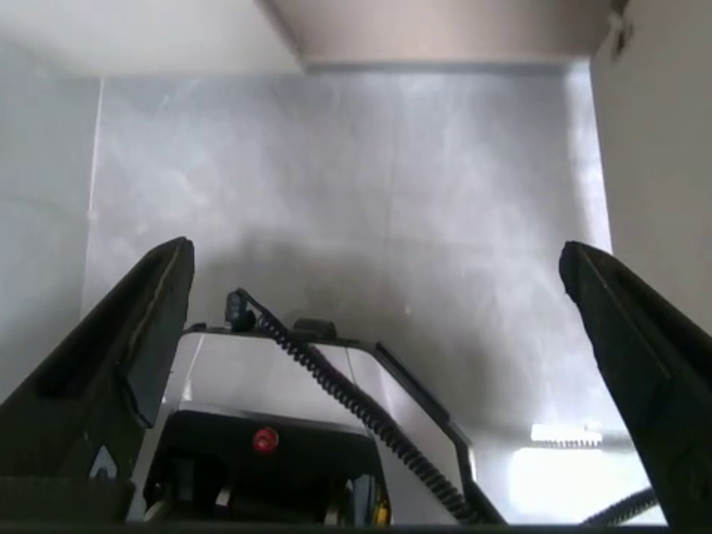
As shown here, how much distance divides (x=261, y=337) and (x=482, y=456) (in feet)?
1.313

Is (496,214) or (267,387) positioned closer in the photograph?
(267,387)

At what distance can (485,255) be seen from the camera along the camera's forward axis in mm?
740

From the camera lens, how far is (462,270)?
2.447 ft

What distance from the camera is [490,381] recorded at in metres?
0.732

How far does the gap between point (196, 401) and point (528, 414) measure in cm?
47.2

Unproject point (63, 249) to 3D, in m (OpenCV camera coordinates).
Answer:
(-0.503, -0.029, 0.818)

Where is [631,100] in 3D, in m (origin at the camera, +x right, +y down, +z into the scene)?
(0.273, -0.166, 0.485)

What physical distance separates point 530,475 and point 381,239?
41.4 centimetres

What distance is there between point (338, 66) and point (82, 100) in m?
0.455

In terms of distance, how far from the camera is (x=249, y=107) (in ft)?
2.681

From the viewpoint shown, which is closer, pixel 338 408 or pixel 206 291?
pixel 338 408

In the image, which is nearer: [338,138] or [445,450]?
[445,450]

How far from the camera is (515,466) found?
72.1 cm

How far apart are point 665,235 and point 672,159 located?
0.226 feet

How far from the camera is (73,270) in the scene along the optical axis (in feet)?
2.771

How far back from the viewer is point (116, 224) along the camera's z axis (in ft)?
2.807

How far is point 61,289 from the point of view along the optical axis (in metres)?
0.826

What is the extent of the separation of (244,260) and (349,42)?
377 mm

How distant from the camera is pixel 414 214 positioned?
763 mm

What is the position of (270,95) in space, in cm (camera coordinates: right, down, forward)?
(-14.4, -28.8, 81.1)
